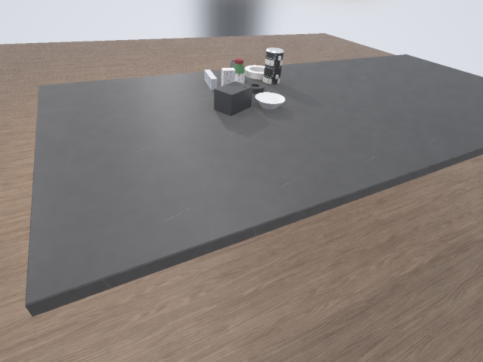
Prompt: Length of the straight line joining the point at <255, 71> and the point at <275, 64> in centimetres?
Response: 18

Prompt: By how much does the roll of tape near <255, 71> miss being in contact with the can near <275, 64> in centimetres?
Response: 1

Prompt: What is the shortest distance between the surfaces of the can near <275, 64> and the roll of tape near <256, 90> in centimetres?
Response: 5

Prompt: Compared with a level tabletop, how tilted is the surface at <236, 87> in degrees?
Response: 1

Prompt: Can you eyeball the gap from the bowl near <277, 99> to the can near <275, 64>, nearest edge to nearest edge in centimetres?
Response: 16

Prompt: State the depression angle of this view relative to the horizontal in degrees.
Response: 37

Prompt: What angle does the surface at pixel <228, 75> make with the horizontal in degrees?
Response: 90

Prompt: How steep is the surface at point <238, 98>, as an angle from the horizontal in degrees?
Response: 90

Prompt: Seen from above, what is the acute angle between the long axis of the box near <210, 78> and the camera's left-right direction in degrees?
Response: 72

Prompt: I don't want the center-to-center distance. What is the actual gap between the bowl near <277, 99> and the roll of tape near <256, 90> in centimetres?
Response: 7

